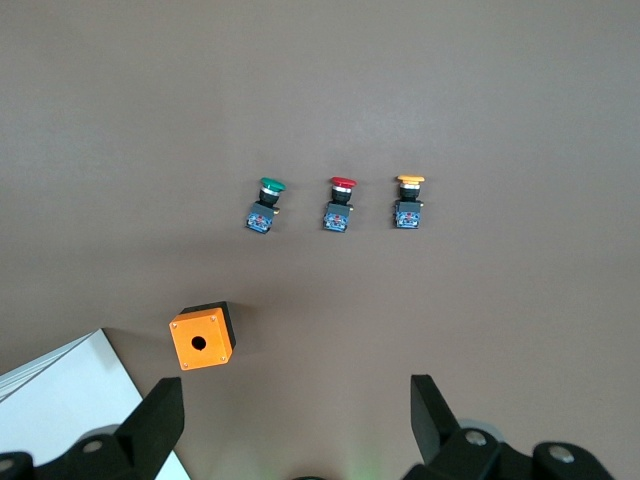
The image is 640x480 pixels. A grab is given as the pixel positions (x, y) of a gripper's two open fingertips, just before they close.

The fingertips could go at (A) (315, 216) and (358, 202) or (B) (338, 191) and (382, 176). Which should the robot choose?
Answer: A

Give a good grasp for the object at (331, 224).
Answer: [[321, 200], [357, 208]]

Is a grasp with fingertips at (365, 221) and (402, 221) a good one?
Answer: No

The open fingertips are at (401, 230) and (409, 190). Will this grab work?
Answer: No

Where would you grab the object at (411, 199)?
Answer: [[389, 200], [425, 203]]

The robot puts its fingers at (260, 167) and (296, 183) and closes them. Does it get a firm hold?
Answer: No

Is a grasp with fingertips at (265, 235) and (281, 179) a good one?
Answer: Yes

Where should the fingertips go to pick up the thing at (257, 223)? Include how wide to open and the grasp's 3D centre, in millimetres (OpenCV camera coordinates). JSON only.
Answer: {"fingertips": [[249, 198], [285, 212]], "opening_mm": 59, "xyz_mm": [-83, -55, 593]}

